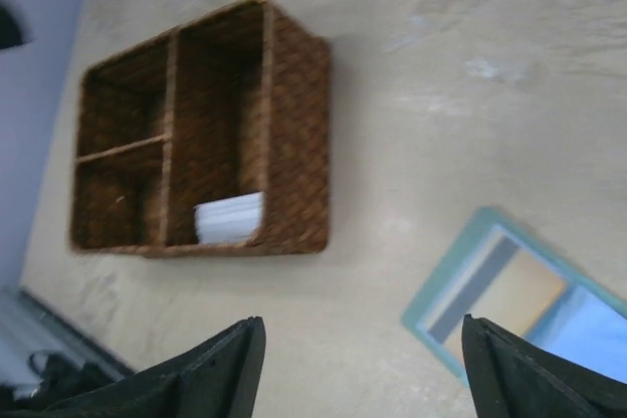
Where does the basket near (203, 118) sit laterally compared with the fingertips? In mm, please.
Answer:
To line the gripper up with the basket, it needs to move 143 mm left.
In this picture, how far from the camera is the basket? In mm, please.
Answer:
The depth of the basket is 389 mm.
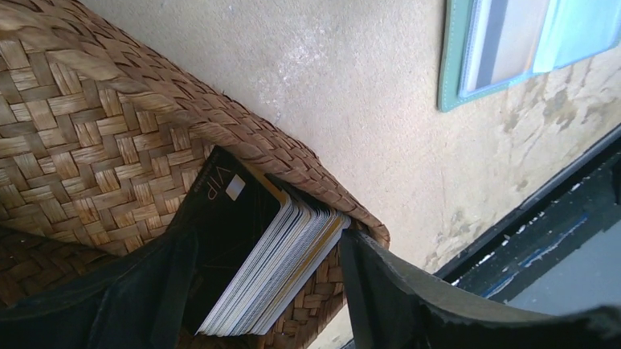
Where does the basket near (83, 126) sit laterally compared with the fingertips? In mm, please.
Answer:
To line the gripper up with the basket near (83, 126), it needs to move 84 mm left.
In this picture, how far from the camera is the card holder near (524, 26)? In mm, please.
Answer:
The depth of the card holder is 211 mm.
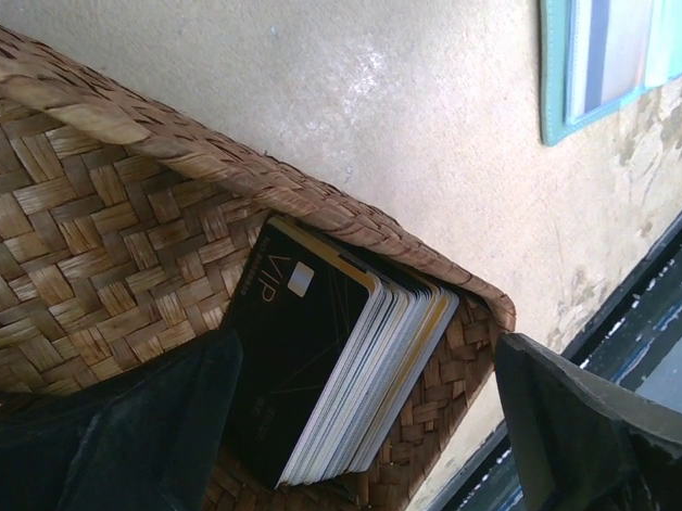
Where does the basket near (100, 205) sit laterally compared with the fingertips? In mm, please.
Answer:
To line the gripper up with the basket, it needs to move 83 mm left.
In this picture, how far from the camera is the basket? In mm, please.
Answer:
The depth of the basket is 146 mm.
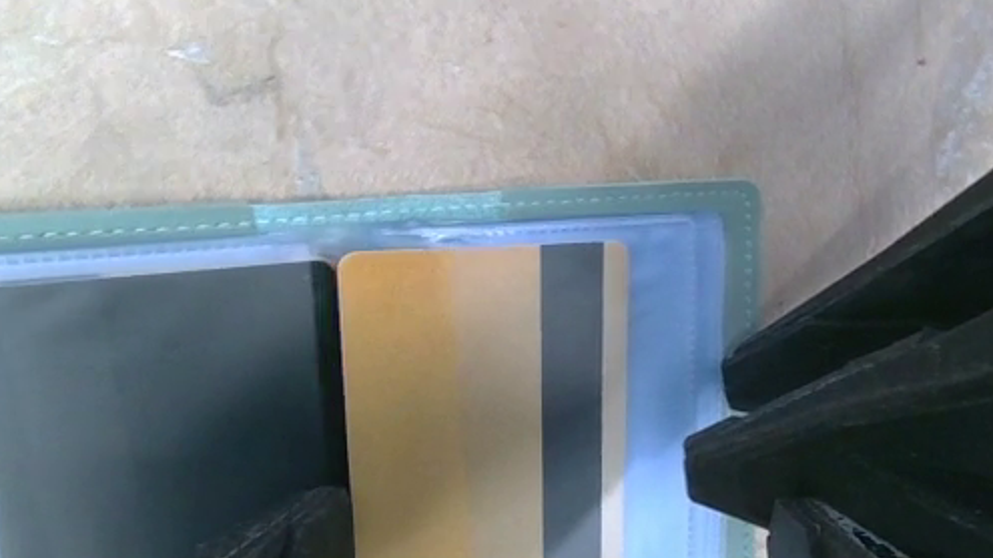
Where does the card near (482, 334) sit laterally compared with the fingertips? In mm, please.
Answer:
To line the gripper up with the card near (482, 334), it needs to move 16 mm left.
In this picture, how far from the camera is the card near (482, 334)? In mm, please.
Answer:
The depth of the card near (482, 334) is 164 mm.
